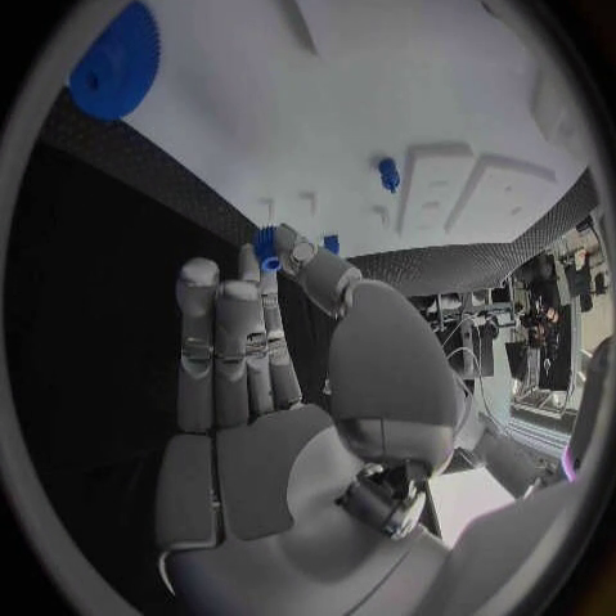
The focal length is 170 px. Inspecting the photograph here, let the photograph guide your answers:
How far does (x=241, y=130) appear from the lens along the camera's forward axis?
0.274 ft

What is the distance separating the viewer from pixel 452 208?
0.134m

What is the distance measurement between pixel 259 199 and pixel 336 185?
0.072 meters

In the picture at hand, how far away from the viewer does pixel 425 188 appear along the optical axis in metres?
0.116

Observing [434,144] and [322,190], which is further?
[322,190]

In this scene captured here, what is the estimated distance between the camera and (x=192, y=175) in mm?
113

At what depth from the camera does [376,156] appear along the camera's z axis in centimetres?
10.3

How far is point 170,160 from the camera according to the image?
92 mm

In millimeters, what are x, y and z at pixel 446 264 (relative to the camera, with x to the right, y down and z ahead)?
(282, -70, 284)

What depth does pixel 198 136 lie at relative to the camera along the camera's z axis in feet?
0.261

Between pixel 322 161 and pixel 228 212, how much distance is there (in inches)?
4.51

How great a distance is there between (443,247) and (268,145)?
0.902 feet

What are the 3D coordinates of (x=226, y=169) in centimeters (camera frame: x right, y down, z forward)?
(-6.3, -8.7, 11.0)

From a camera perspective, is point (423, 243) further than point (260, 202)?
Yes

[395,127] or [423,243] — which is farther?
[423,243]

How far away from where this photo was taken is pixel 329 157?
4.28 inches
